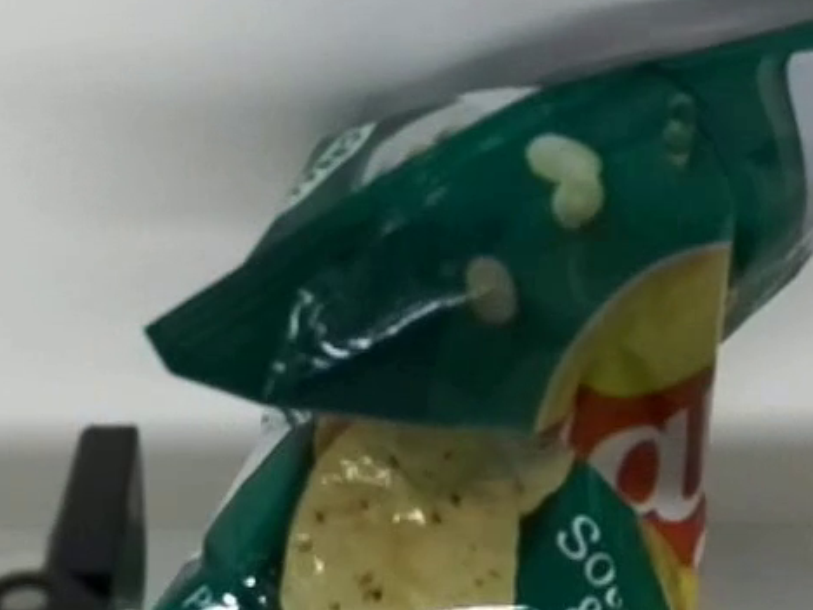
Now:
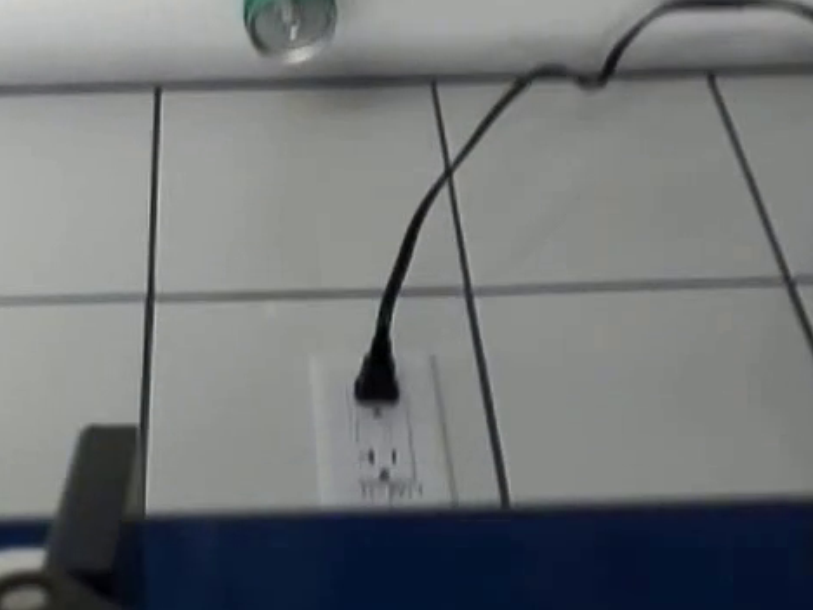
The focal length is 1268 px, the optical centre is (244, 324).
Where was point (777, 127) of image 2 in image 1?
out of view
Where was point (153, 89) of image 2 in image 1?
out of view
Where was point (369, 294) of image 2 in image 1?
out of view
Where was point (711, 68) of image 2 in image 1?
out of view
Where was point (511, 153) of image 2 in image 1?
out of view
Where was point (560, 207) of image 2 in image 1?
out of view
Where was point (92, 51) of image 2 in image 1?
out of view
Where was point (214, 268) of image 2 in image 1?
out of view
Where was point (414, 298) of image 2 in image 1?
out of view
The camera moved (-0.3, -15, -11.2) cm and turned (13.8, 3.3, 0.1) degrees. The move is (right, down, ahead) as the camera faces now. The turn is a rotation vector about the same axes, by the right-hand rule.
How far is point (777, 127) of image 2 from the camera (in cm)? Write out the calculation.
Same point in image 1: out of view, so can't triangulate
Estimated depth ≈ 89.9 cm
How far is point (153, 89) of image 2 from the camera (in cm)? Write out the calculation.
Same point in image 1: out of view, so can't triangulate
Estimated depth ≈ 93.2 cm
